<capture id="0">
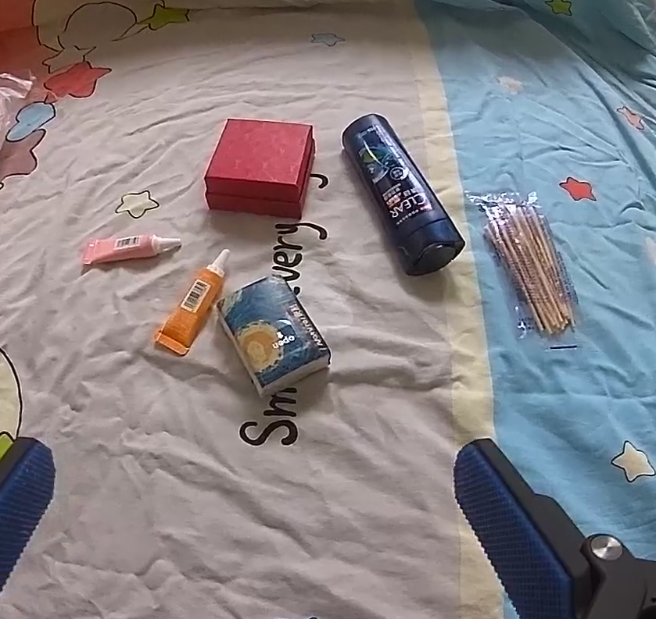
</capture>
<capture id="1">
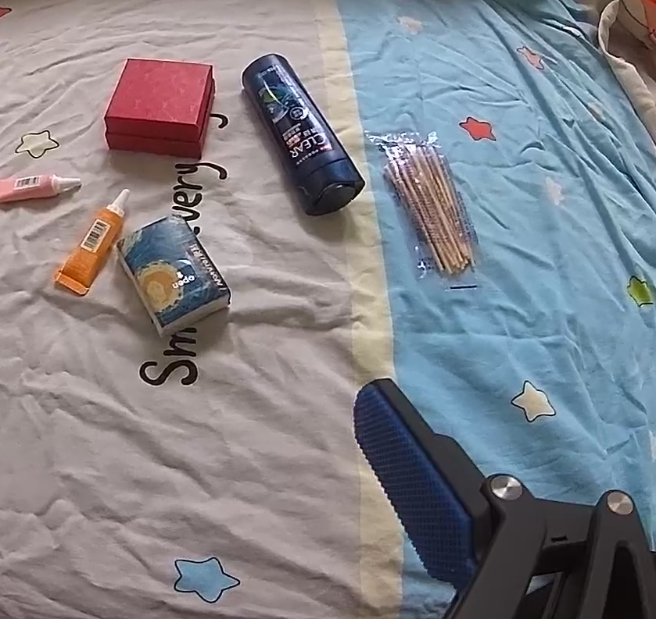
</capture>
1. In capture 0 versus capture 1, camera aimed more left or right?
left
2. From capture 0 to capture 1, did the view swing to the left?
no
